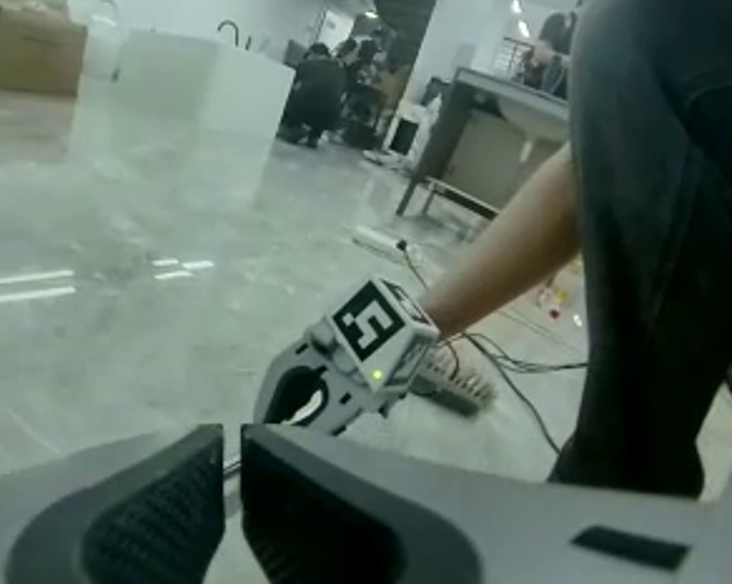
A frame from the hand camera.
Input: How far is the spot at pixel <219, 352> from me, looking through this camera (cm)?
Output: approximately 50.8 centimetres
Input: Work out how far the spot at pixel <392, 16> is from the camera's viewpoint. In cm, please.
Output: approximately 514.1 centimetres
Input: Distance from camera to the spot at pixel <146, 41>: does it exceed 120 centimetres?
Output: yep
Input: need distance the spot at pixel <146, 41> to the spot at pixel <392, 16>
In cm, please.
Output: approximately 431.5 centimetres
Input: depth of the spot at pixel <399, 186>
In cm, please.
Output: approximately 308.7 centimetres
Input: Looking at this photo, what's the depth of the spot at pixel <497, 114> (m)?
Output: approximately 1.920 metres
